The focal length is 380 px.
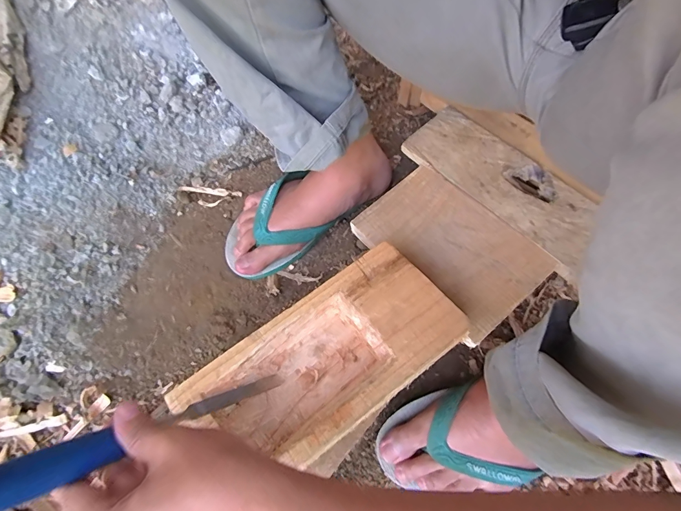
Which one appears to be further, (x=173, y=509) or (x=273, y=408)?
(x=273, y=408)

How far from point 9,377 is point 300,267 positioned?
341 mm

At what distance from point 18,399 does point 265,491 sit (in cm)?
37.0

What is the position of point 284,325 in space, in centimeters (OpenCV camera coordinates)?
(-5.3, 6.6, 36.2)

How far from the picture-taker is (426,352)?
338 millimetres

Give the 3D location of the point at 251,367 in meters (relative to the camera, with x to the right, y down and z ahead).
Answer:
(-0.085, 0.107, 0.363)

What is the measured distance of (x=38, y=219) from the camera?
1.582 ft

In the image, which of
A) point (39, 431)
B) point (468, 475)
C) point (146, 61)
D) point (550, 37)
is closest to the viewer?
point (550, 37)

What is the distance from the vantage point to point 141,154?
0.551m

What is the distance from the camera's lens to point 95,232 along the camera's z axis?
483 millimetres

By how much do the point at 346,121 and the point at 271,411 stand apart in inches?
11.59

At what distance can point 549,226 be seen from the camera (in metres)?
0.425

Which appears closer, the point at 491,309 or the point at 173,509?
the point at 173,509

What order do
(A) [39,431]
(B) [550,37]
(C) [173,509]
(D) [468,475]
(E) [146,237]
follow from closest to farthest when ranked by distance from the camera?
1. (C) [173,509]
2. (B) [550,37]
3. (D) [468,475]
4. (A) [39,431]
5. (E) [146,237]

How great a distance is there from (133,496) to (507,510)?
190 mm

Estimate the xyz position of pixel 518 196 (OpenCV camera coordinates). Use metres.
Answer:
(0.209, -0.069, 0.447)

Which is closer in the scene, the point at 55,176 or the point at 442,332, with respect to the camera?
the point at 442,332

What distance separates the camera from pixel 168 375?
0.434m

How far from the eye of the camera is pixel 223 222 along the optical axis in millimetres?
521

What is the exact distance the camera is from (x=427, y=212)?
44.4cm

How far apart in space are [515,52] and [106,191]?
503 millimetres

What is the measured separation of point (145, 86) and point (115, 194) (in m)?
0.183

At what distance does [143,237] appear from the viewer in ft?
1.630
